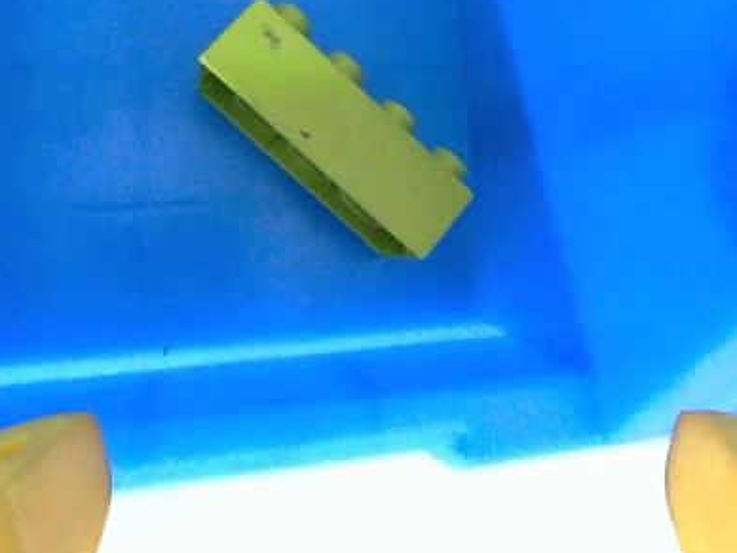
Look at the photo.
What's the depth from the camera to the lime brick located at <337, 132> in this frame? Around 158 mm.
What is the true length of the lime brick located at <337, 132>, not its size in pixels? Around 64 mm.
